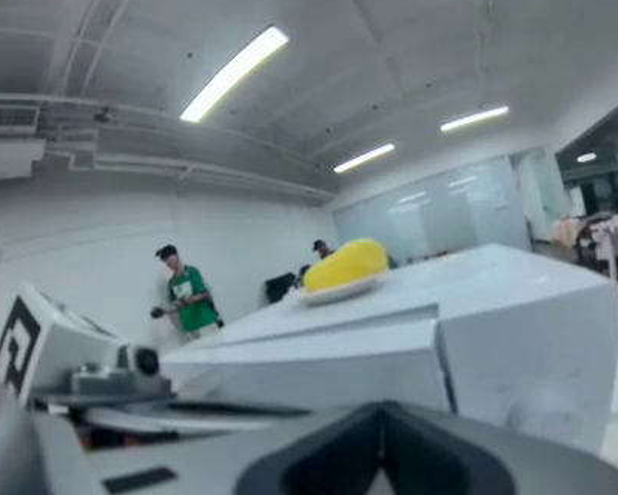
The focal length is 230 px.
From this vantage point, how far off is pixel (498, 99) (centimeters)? Looks like 336.1 cm.
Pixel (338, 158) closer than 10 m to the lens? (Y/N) Y
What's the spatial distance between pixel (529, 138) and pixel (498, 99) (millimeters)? I get 1013 mm.
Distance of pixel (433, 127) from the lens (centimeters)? Roughly 439.9 cm.
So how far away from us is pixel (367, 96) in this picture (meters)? Roughly 3.799 m from the viewpoint.
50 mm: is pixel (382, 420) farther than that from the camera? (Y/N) Y
